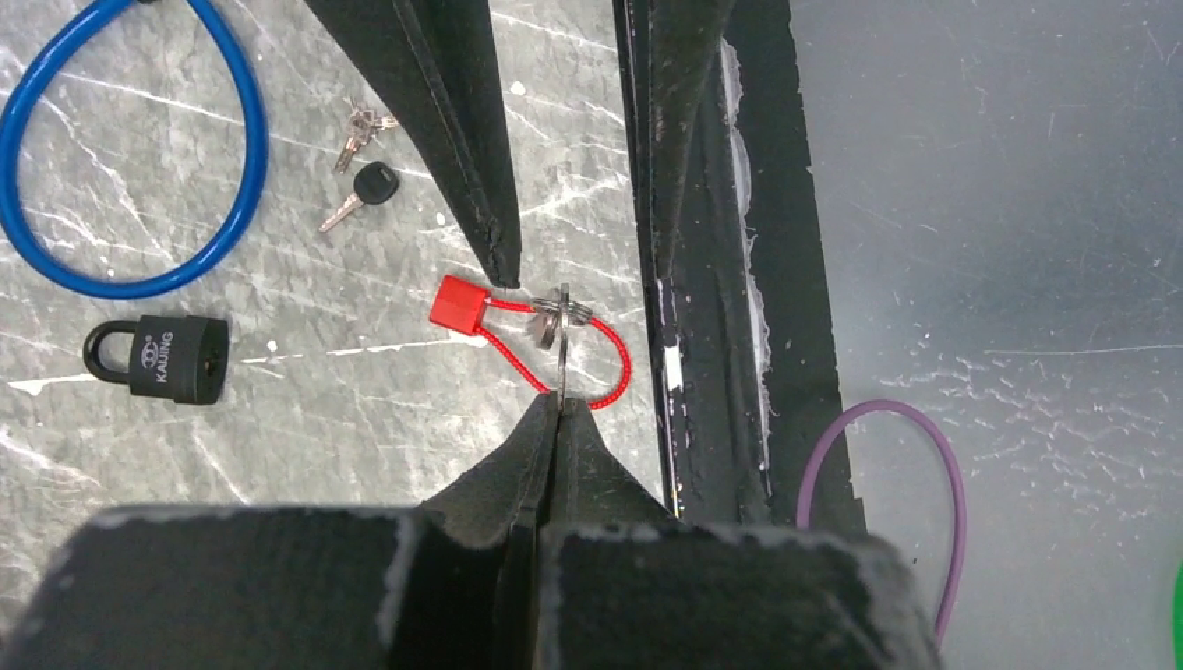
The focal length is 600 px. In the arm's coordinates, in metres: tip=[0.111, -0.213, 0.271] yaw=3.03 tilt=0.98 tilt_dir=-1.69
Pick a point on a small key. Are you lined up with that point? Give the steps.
Small key: at (375, 182)
Spot straight below the gripper: (578, 401)
Offset right in the picture: about -0.140 m
Offset up in the picture: about 0.147 m
Picture right, in the arm's axes = (cos(yaw), sin(yaw)) = (cos(3.03), sin(3.03)) = (-0.994, 0.111)
Picture up, in the arm's axes = (-sin(yaw), cos(yaw)) = (-0.111, -0.994)
Move = offset right * picture right + offset up * picture up = -0.140 * (-0.994, 0.111) + 0.147 * (-0.111, -0.994) = (0.123, -0.162) m
New position = tip + move = (0.111, -0.213) + (0.123, -0.162) = (0.234, -0.375) m
Length of the move = sqrt(0.123^2 + (-0.162)^2) = 0.203 m
Lined up (within 0.02 m)? 0.203 >= 0.02, so no
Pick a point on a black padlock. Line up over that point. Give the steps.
Black padlock: at (179, 362)
Spot straight below the gripper: (578, 401)
Offset right in the picture: about -0.253 m
Offset up in the picture: about 0.022 m
Picture right, in the arm's axes = (cos(yaw), sin(yaw)) = (cos(3.03), sin(3.03)) = (-0.994, 0.111)
Picture up, in the arm's axes = (-sin(yaw), cos(yaw)) = (-0.111, -0.994)
Move = offset right * picture right + offset up * picture up = -0.253 * (-0.994, 0.111) + 0.022 * (-0.111, -0.994) = (0.249, -0.050) m
New position = tip + move = (0.111, -0.213) + (0.249, -0.050) = (0.360, -0.263) m
Length of the move = sqrt(0.249^2 + (-0.050)^2) = 0.254 m
Lined up already (within 0.02 m)? 0.254 >= 0.02, so no
